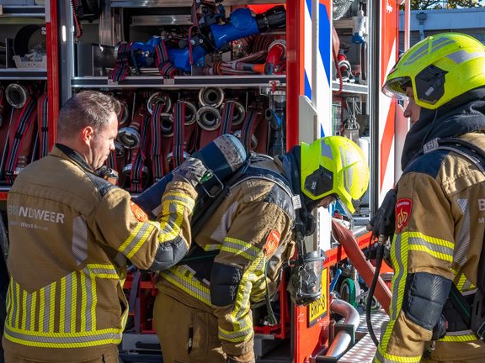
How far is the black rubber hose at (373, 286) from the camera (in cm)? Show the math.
Opposite edges: (379, 241), (371, 339)
Actual size: about 36.4 cm
Apparent size = sqrt((379 - 371)^2 + (339 - 241)^2) = 98 px
Focal length: about 790 px
Depth = focal length * actual size / apparent size = 790 * 36.4 / 98 = 293.4 cm
